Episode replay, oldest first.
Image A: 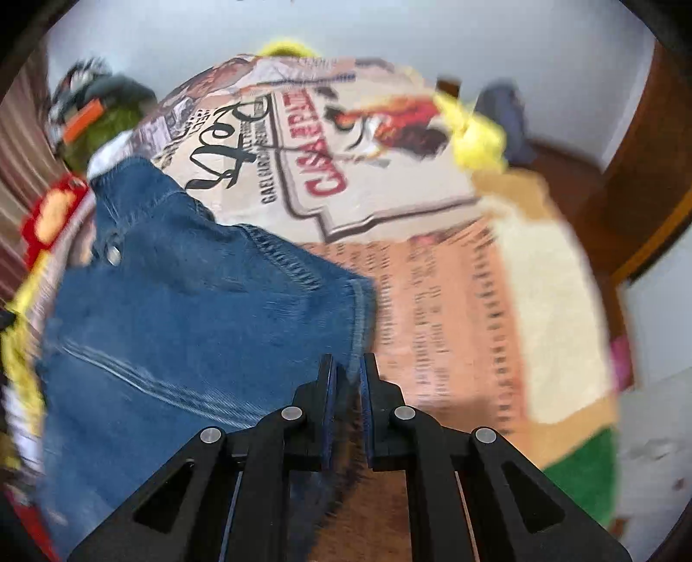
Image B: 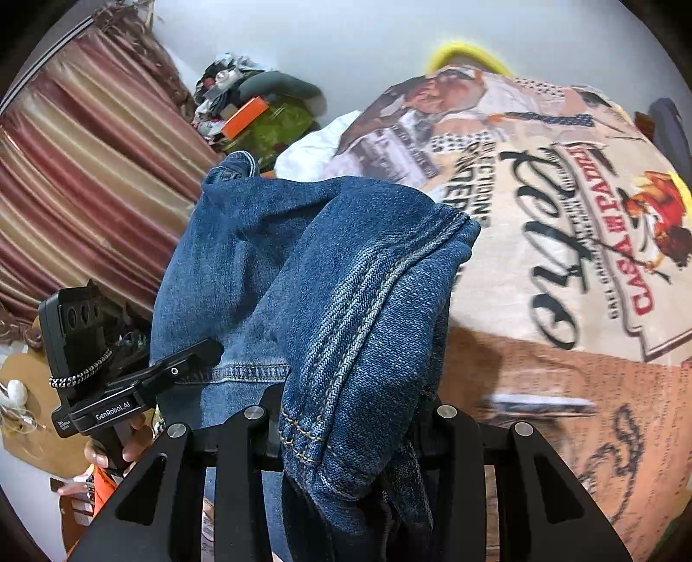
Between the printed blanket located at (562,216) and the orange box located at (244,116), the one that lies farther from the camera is the orange box.
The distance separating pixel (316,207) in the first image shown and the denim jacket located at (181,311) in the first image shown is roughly 5.4in.
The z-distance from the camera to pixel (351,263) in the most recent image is 3.5in.
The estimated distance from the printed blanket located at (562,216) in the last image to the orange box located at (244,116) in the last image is 59.0in.
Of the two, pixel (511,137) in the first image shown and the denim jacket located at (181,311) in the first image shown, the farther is pixel (511,137) in the first image shown.
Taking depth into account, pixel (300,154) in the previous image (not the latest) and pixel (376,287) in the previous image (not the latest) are 6.9in apart.
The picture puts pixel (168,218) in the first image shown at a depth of 6.8in.
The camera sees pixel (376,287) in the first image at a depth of 7.2in.
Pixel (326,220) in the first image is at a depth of 8.4in.
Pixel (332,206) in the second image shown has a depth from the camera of 4.8in.
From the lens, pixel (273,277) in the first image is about 6.8in away.
